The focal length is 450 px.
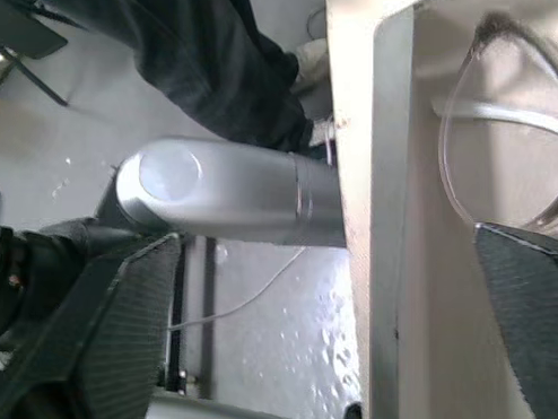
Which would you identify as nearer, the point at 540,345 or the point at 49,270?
the point at 540,345

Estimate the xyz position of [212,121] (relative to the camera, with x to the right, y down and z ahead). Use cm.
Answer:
(-12.3, -16.5, 83.5)

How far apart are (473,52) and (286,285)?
0.828m

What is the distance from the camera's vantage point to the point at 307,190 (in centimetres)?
45.0

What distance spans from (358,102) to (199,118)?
69.3 centimetres

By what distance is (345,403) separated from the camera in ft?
2.671

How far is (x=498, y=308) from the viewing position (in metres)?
0.093

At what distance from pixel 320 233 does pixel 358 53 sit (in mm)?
306

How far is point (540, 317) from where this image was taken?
7.7cm

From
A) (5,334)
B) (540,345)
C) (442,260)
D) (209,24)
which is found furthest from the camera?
(209,24)

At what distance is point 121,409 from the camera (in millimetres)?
70

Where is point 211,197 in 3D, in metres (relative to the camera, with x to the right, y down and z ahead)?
(-0.058, -0.011, 0.387)

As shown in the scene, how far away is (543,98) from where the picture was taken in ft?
0.424

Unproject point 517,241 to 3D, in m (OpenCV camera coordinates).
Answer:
(0.047, 0.006, 0.085)

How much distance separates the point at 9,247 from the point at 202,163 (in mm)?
164

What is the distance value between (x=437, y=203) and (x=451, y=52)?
53 mm

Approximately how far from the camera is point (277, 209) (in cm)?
42.3

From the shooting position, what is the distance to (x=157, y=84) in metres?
0.750

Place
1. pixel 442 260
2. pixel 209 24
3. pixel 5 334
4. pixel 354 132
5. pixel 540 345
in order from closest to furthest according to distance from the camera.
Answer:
pixel 540 345
pixel 442 260
pixel 354 132
pixel 5 334
pixel 209 24

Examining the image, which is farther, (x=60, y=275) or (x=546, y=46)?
(x=60, y=275)

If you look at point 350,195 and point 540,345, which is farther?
point 350,195

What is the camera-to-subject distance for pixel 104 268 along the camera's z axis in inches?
2.97
